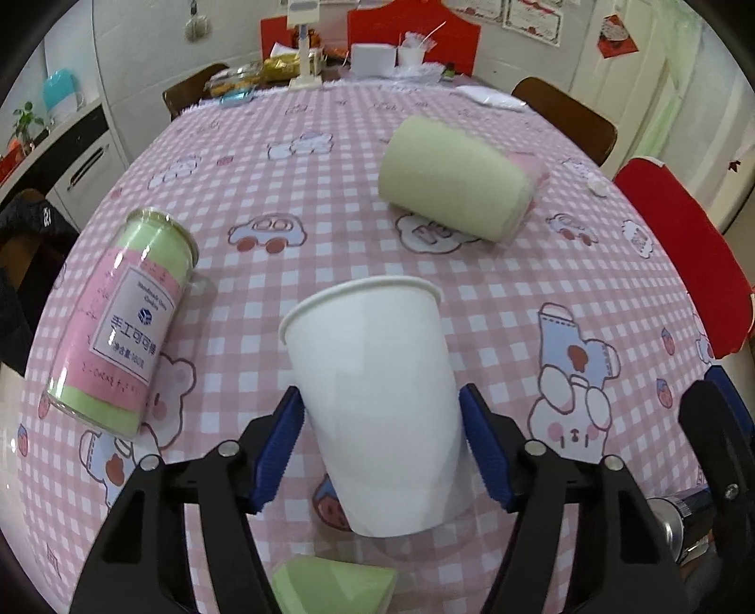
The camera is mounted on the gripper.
Q1. which is deeper the soft green roll at (x=453, y=189) or the tablecloth at (x=359, y=199)
A1. The tablecloth.

Q2. How wide does the paper cup at (x=378, y=406) measure?
A2. 2.2 inches.

Q3. What depth would a depth sensor at the camera report for the paper cup at (x=378, y=406)?
A3. 3.6 inches.

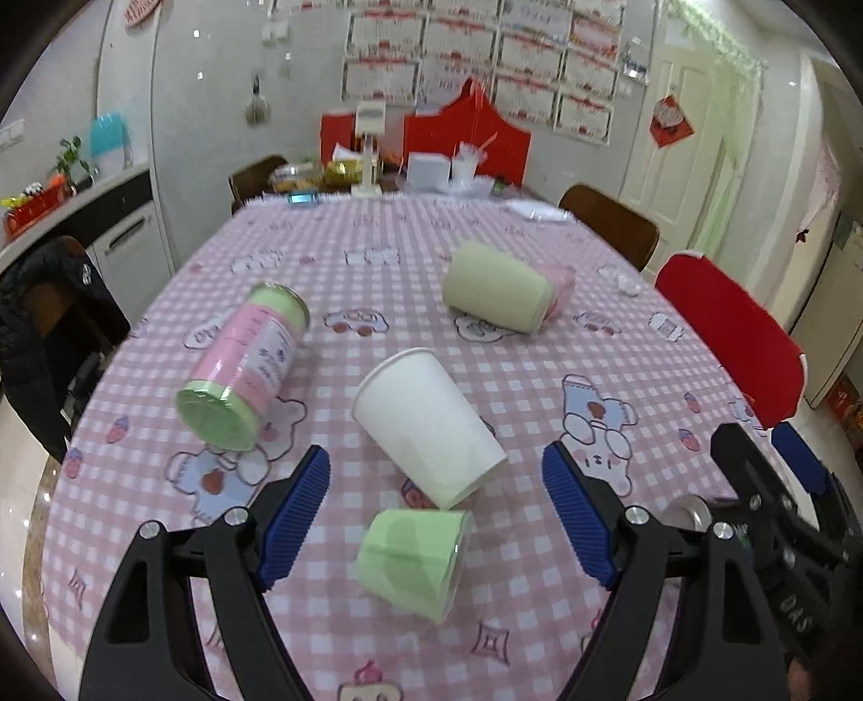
Q4. which is deeper the matte green tube at (x=498, y=291) or the pink-and-green cylinder at (x=246, y=364)
A4. The matte green tube.

Q5. What depth would a depth sensor at the camera report for the pale green canister at (x=412, y=561)?
A5. 4.9 inches.

